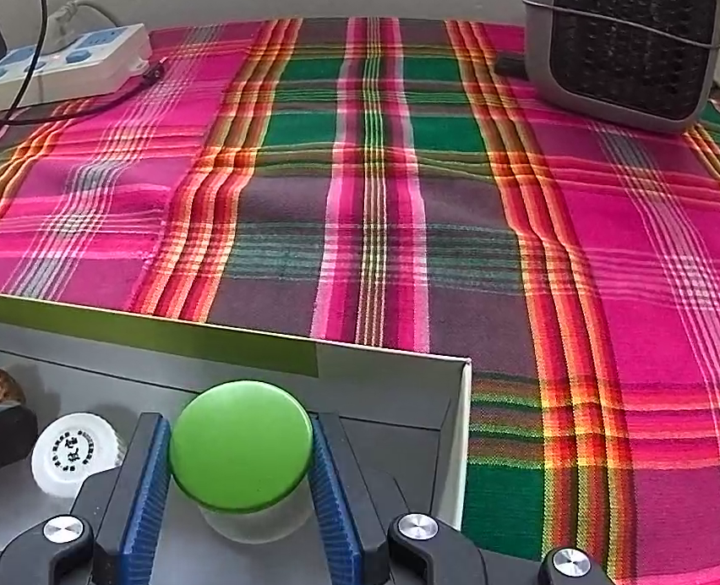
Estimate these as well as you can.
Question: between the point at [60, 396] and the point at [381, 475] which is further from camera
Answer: point at [60, 396]

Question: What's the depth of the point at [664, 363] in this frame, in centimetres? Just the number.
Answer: 16.3

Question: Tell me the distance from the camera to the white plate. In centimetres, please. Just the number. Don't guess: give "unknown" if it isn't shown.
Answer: unknown

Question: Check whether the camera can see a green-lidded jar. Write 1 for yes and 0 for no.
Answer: 1

